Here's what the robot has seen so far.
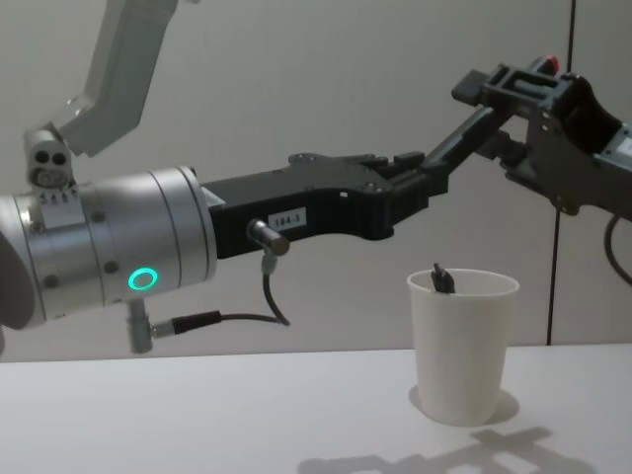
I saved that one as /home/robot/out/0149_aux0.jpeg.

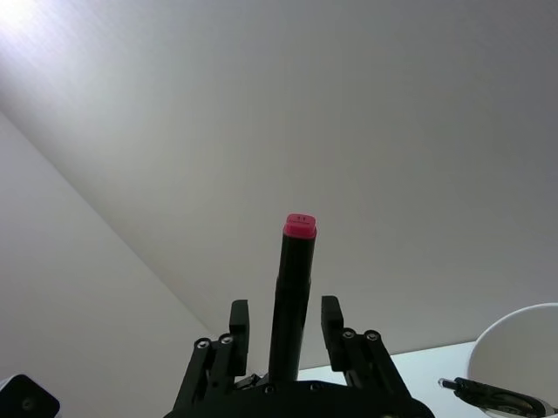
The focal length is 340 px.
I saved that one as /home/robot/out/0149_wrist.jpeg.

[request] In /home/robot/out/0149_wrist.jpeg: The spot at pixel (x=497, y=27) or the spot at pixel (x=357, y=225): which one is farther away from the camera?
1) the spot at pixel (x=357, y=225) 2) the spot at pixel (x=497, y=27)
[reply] 1)
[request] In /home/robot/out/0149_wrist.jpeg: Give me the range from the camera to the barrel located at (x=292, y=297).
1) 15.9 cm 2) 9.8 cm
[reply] 1)
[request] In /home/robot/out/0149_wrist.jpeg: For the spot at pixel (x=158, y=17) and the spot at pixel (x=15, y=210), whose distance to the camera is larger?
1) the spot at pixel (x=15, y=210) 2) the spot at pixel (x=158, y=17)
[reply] 1)
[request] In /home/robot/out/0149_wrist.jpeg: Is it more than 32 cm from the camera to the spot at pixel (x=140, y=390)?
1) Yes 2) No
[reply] 1)
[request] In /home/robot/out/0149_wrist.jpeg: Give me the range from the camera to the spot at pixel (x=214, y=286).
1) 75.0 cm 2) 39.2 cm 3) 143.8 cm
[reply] 1)
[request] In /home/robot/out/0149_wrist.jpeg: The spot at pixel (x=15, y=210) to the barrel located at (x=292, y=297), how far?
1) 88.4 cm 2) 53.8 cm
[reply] 1)
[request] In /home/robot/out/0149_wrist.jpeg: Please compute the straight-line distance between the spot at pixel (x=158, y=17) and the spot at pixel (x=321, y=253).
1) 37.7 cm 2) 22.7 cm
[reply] 1)
